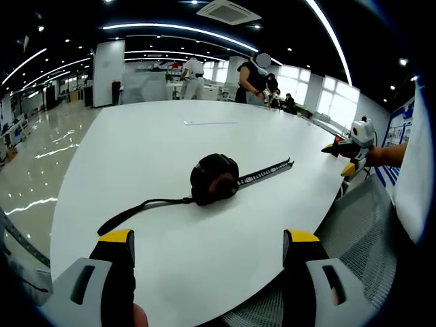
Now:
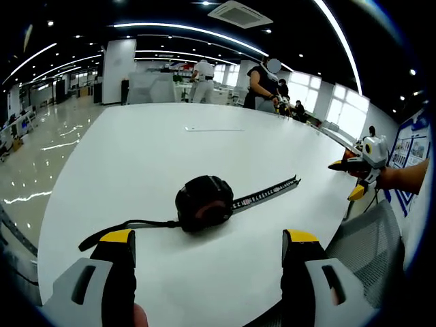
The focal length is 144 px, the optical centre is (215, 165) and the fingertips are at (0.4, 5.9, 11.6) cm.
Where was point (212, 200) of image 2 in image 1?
[223, 173]
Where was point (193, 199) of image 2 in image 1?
[206, 173]
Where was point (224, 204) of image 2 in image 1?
[232, 177]
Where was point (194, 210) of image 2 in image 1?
[208, 183]
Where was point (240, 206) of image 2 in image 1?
[243, 183]
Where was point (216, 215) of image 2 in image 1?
[226, 188]
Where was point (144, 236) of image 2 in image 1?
[160, 213]
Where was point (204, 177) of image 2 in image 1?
[213, 154]
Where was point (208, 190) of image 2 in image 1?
[219, 164]
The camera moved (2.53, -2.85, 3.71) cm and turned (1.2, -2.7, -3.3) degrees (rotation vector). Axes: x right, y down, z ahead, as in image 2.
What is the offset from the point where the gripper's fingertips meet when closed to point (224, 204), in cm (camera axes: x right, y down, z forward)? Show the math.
In image 1: (232, 177)
Lens distortion: small
Corrected for the turn = (232, 177) rotated by (-1.2, 2.7, 3.3) degrees = (238, 181)
Parallax in y = 181 - 204 = -23 px
Pixels from centre = 181 - 165 = 16 px
Depth = (focal length * move down - pixels from centre * move ahead) / parallax = (144 * (-2.85) - 16 * 3.71) / (-23) = (-410.4 - 59.36) / (-23) = -469.76 / (-23) = 20.4 cm
Right of the camera ≈ 1.3 cm
Down from the camera ≈ 5.7 cm
Offset = (right, down, depth) - fingertips = (1.3, 5.7, 20.4) - (0.4, 5.9, 11.6) = (0.9, -0.2, 8.8) cm
Between the fingers? no
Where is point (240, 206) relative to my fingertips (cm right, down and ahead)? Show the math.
In image 1: (243, 183)
Lens distortion: too large to triangulate
Depth ≈ 26.9 cm
Right of the camera ≈ 4.8 cm
Down from the camera ≈ 8.0 cm
Offset = (right, down, depth) - fingertips = (4.8, 8.0, 26.9) - (0.4, 5.9, 11.6) = (4.4, 2.1, 15.3) cm
Between the fingers? no
